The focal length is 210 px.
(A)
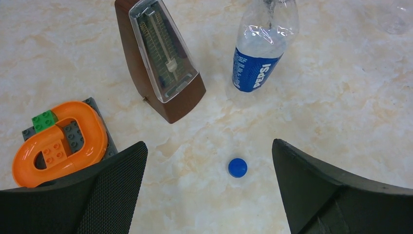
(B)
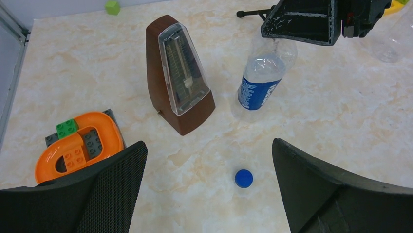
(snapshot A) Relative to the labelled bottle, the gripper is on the left.
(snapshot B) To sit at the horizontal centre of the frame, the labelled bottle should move left.
